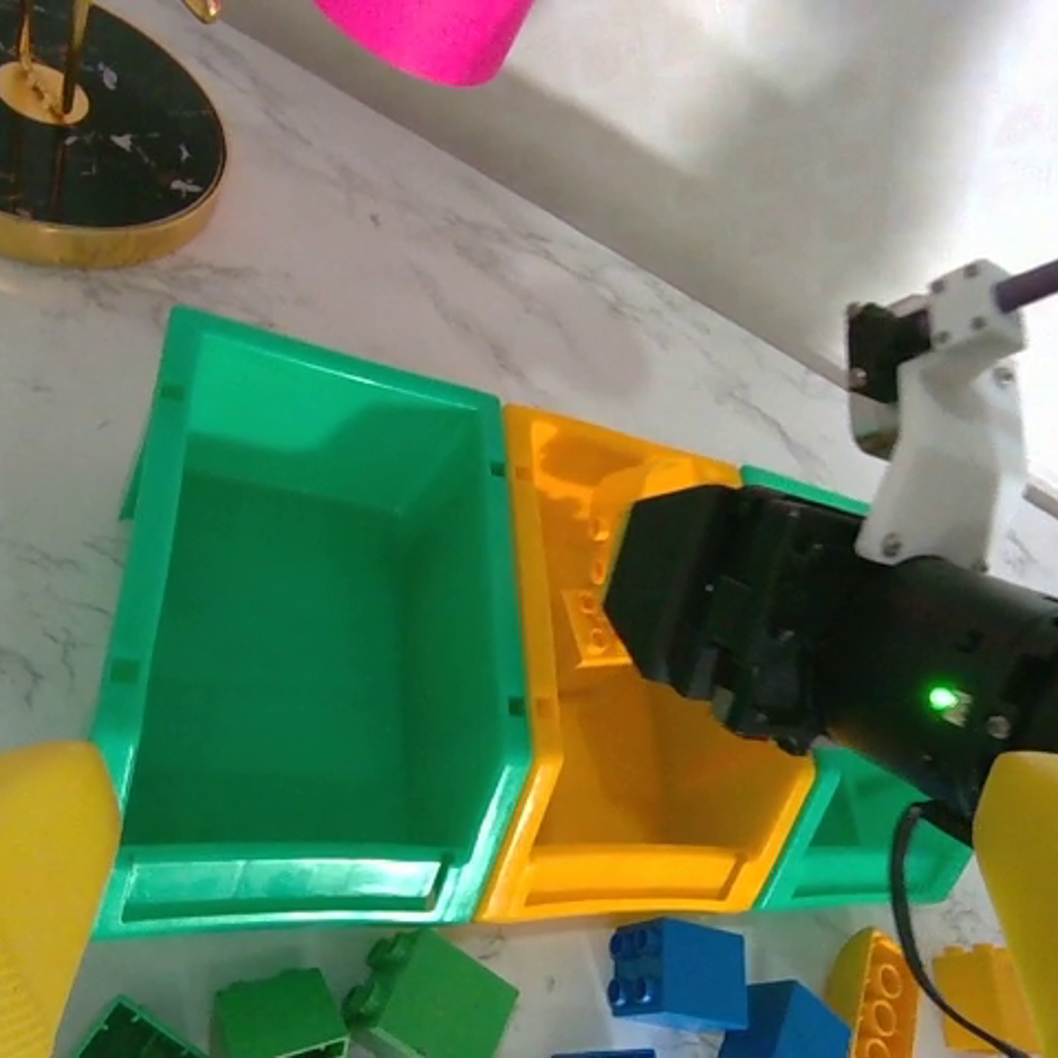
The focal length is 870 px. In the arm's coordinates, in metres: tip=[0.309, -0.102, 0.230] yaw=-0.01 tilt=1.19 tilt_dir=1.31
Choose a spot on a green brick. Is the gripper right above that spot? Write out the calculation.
Green brick: at (283, 1015)
Going straight down, the gripper lands at: (154, 984)
Error right in the picture: about 0.034 m
Error up in the picture: about -0.007 m
Picture right, in the arm's axes = (cos(yaw), sin(yaw)) = (cos(-0.01), sin(-0.01)) = (1.000, -0.010)
Picture up, in the arm's axes = (-sin(yaw), cos(yaw)) = (0.010, 1.000)
Move = error right * picture right + error up * picture up = 0.034 * (1.000, -0.010) + (-0.007) * (0.010, 1.000) = (0.034, -0.007) m
Target = tip + move = (0.309, -0.102) + (0.034, -0.007) = (0.343, -0.109) m
Distance to move = sqrt(0.034^2 + (-0.007)^2) = 0.035 m
Lined up (within 0.02 m)? 0.035 >= 0.02, so no
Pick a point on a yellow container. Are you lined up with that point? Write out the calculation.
Yellow container: at (651, 810)
Going straight down, the gripper lands at: (154, 984)
Error right in the picture: about 0.183 m
Error up in the picture: about 0.081 m
Picture right, in the arm's axes = (cos(yaw), sin(yaw)) = (cos(-0.01), sin(-0.01)) = (1.000, -0.010)
Picture up, in the arm's axes = (-sin(yaw), cos(yaw)) = (0.010, 1.000)
Move = error right * picture right + error up * picture up = 0.183 * (1.000, -0.010) + 0.081 * (0.010, 1.000) = (0.184, 0.079) m
Target = tip + move = (0.309, -0.102) + (0.184, 0.079) = (0.493, -0.023) m
Distance to move = sqrt(0.184^2 + 0.079^2) = 0.200 m
Lined up (within 0.02 m)? 0.200 >= 0.02, so no
